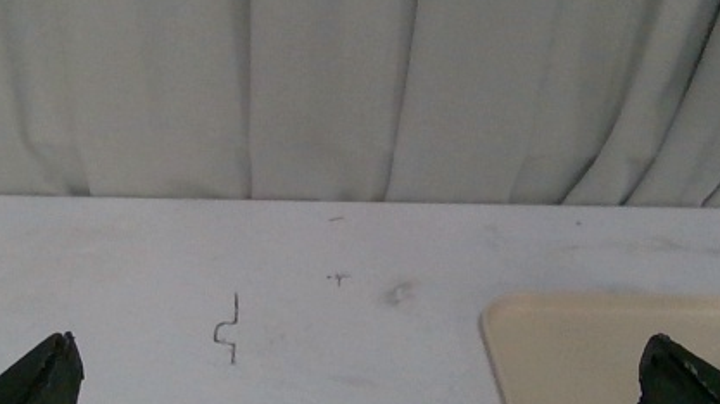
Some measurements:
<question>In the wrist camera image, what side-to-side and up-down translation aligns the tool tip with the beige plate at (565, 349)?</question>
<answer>right: 17.9 cm; down: 24.8 cm</answer>
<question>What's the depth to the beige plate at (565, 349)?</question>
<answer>approx. 45.6 cm</answer>
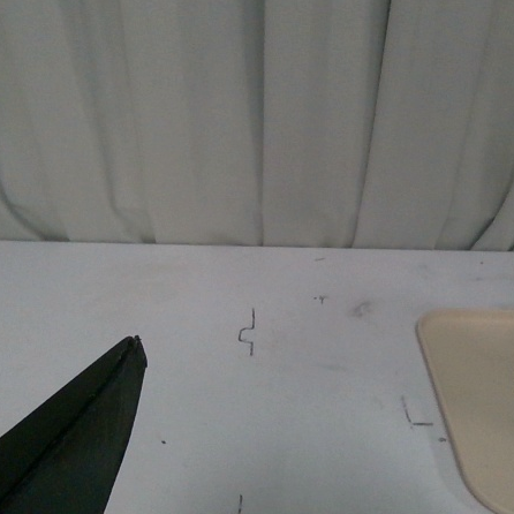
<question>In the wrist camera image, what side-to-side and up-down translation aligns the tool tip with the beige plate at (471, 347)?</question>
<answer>right: 18.1 cm; down: 24.8 cm</answer>
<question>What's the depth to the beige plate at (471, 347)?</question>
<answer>approx. 45.6 cm</answer>
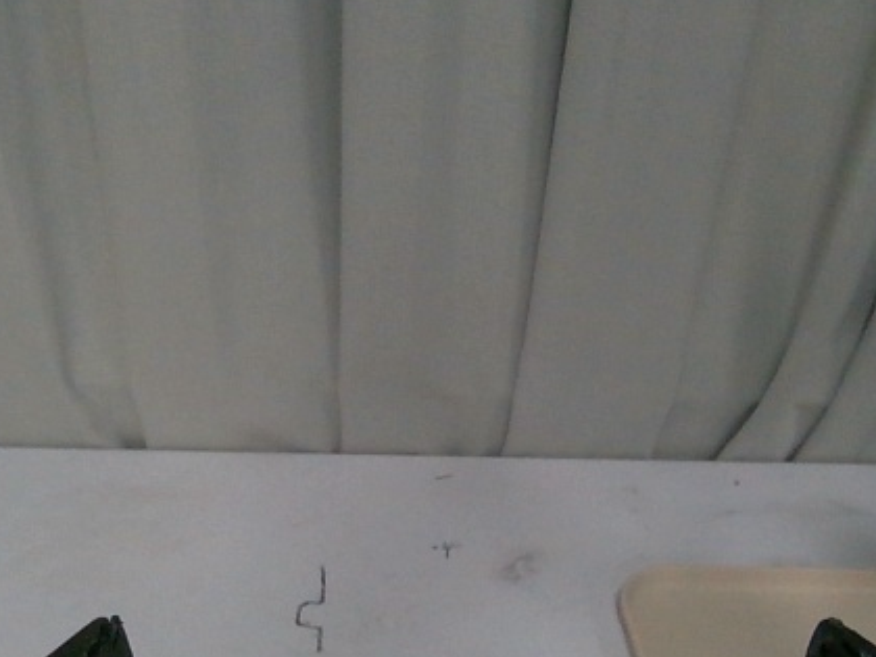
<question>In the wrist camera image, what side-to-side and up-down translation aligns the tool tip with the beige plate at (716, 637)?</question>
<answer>right: 17.9 cm; down: 24.7 cm</answer>
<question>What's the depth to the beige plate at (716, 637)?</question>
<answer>approx. 45.5 cm</answer>
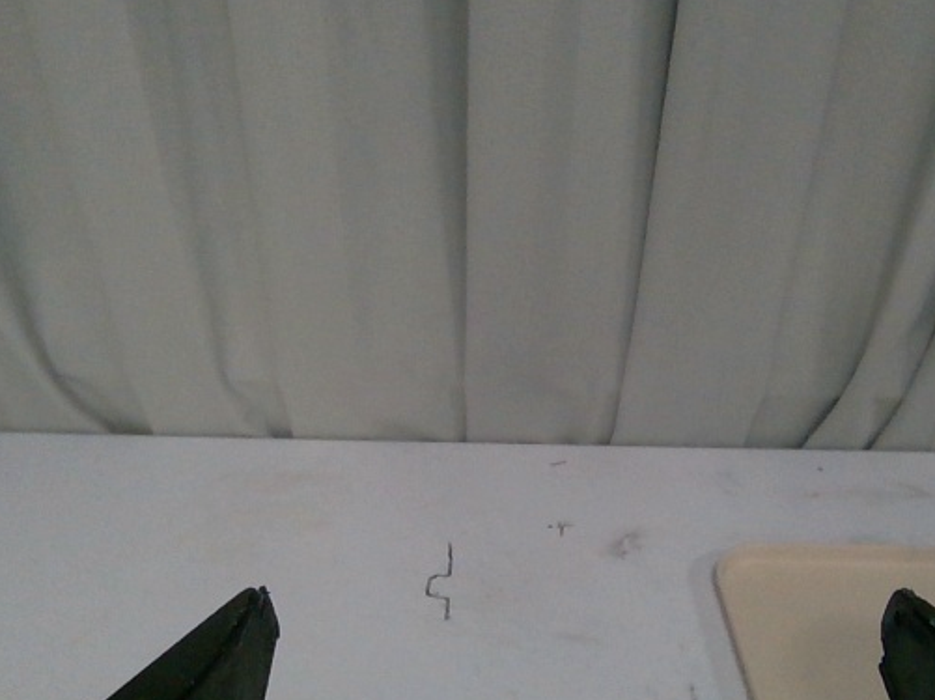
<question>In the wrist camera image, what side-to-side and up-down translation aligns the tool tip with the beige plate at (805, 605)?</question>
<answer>right: 18.2 cm; down: 24.8 cm</answer>
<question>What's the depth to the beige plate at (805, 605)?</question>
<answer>approx. 45.6 cm</answer>
